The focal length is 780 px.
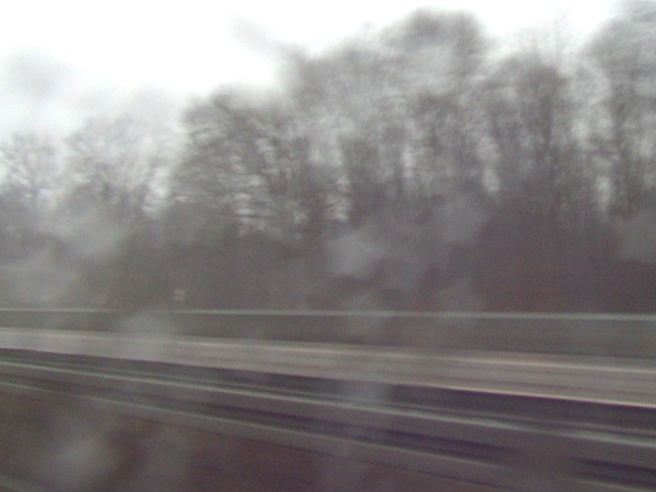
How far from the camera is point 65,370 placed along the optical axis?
7911 mm

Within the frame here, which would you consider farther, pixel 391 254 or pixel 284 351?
pixel 284 351

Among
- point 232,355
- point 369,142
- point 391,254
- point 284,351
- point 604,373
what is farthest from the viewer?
point 369,142

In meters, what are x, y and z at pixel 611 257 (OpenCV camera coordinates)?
(1.30, 0.05, 3.44)

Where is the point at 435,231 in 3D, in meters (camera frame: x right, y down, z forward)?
(0.62, -0.08, 4.36)

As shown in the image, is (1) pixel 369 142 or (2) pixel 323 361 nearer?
(2) pixel 323 361

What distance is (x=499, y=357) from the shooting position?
3.92 metres

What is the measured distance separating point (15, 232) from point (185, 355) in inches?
83.0

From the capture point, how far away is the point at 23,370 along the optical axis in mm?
7669

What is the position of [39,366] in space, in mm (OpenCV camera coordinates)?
(-2826, 1173, 7992)

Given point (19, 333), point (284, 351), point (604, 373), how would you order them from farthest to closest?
point (19, 333) → point (284, 351) → point (604, 373)

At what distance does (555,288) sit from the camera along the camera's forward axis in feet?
12.3

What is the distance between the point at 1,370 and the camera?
26.5ft

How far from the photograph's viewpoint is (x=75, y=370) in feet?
25.5

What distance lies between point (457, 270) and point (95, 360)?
5.37m

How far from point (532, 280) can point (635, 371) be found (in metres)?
0.67

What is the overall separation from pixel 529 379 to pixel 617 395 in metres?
0.46

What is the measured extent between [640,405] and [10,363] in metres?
6.55

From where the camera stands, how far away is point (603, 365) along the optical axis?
3559mm

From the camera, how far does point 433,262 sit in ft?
14.1

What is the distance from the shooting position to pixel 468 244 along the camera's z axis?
4080mm

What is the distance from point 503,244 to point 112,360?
4.95 m

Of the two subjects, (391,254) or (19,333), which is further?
(19,333)
